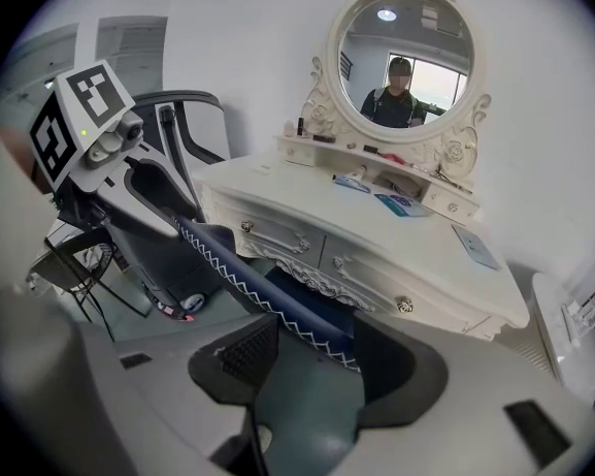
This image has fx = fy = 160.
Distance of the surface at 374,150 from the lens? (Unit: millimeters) 445
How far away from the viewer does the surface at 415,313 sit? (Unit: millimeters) 242
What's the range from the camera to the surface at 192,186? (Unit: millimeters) 602
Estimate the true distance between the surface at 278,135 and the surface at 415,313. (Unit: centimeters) 68.3
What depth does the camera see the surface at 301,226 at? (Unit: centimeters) 32.6
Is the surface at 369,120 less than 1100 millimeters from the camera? Yes.
